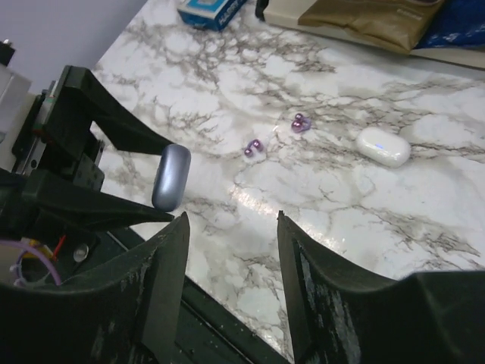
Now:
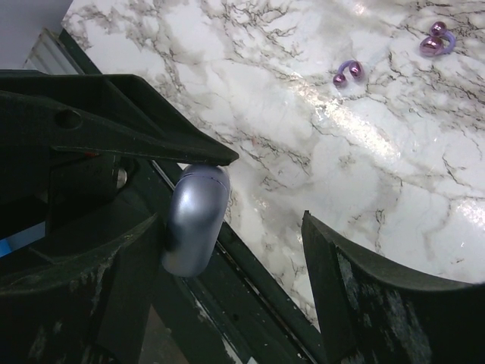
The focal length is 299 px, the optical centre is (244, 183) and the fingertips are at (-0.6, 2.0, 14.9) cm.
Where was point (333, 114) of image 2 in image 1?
[248, 174]
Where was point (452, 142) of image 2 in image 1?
[322, 178]
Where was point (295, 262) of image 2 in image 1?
[235, 286]
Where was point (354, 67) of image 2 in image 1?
[255, 142]
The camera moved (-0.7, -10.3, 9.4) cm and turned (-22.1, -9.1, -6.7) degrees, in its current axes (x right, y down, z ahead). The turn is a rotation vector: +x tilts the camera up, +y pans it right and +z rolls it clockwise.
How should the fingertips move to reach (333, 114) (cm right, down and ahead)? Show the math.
Same point in image 1: (248, 174)
Lens distortion: small
With the camera's turn undone = (248, 174) rotated by (22.1, 9.1, 6.7) degrees = (308, 53)
Shift in y = 53 - 114 = -61 px
Pixels from centre = 53 - 183 = -130 px
Depth = (focal length * move down - pixels from centre * move ahead) / shift = (299 * (-10.3) - (-130) * 9.4) / (-61) = (-3079.7 - (-1222)) / (-61) = -1857.7 / (-61) = 30.5 cm
Right of the camera = (x - centre x) * depth / focal length = (333 - 244) * 30.5 / 299 = 9.1 cm
Down from the camera = (y - centre y) * depth / focal length = (114 - 183) * 30.5 / 299 = -7.0 cm
Offset = (right, down, depth) - fingertips = (9.1, -7.0, 30.5) - (-0.6, 2.0, 14.9) = (9.7, -9.0, 15.6) cm
Between the fingers? no
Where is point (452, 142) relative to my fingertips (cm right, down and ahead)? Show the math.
Same point in image 1: (322, 178)
Lens distortion: small
With the camera's turn undone = (322, 178) rotated by (22.1, 9.1, 6.7) degrees = (392, 66)
Shift in y = 66 - 142 = -76 px
Pixels from centre = 66 - 183 = -117 px
Depth = (focal length * move down - pixels from centre * move ahead) / shift = (299 * (-10.3) - (-117) * 9.4) / (-76) = (-3079.7 - (-1099.8)) / (-76) = -1979.9 / (-76) = 26.1 cm
Right of the camera: about 18.4 cm
Down from the camera: about -3.7 cm
Offset = (right, down, depth) - fingertips = (18.4, -3.7, 26.1) - (-0.6, 2.0, 14.9) = (19.0, -5.7, 11.2) cm
Between the fingers? no
